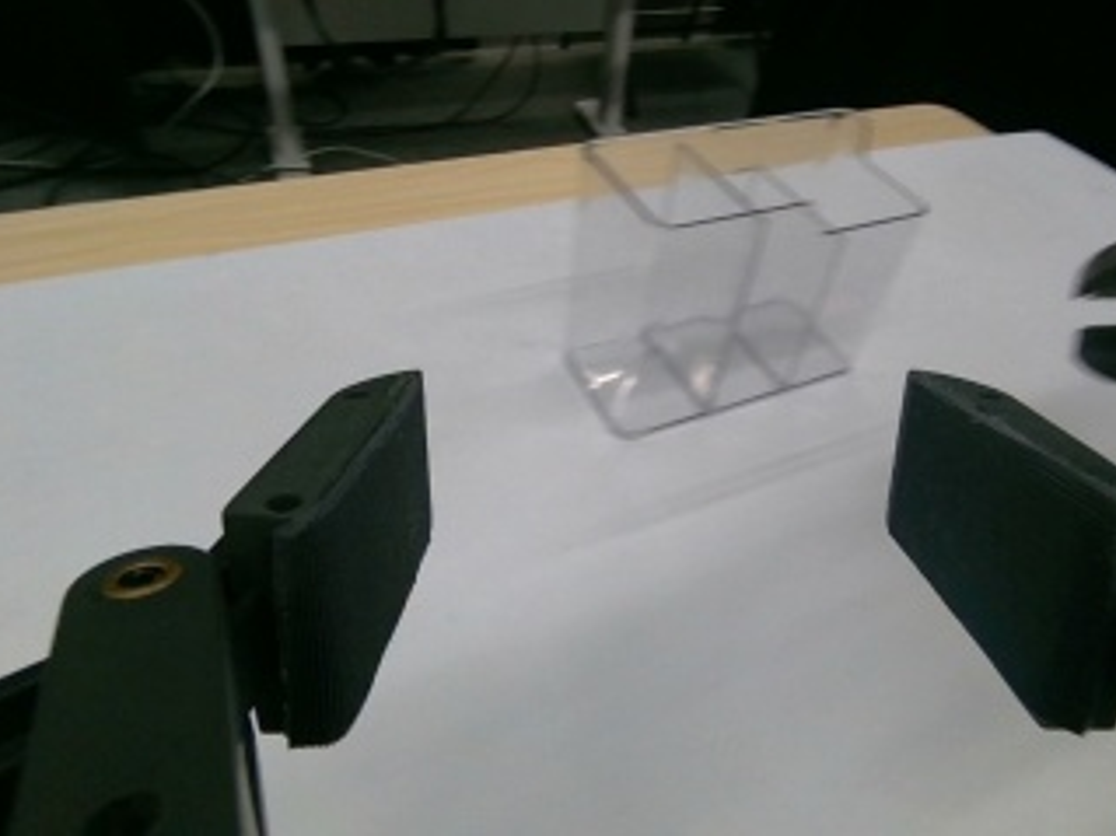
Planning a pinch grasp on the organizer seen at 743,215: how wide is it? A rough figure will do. Approx. 5 inches.
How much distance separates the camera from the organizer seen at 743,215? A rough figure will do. Approx. 10 inches.
